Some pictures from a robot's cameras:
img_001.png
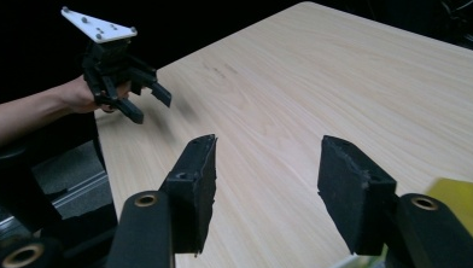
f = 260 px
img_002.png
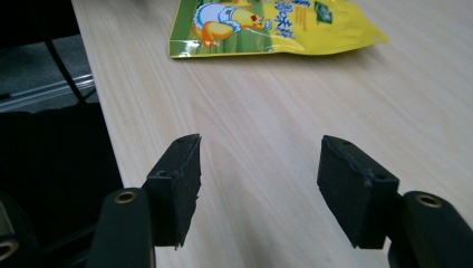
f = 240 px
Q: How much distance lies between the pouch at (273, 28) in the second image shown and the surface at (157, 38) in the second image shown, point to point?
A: roughly 4.8 in
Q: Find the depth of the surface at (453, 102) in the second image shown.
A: roughly 8.4 in
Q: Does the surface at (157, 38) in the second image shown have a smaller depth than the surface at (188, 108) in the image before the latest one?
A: yes
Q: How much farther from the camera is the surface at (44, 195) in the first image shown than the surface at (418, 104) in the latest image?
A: 14.8 in
